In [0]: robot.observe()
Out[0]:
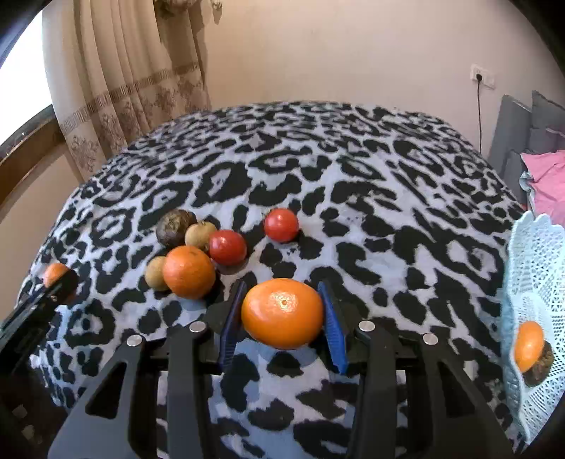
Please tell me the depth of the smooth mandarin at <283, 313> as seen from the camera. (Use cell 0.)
Maybe 9.2 centimetres.
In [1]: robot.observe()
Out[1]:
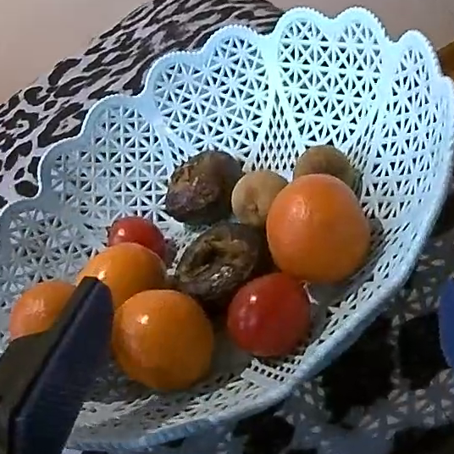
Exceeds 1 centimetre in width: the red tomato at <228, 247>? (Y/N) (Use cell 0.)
Y
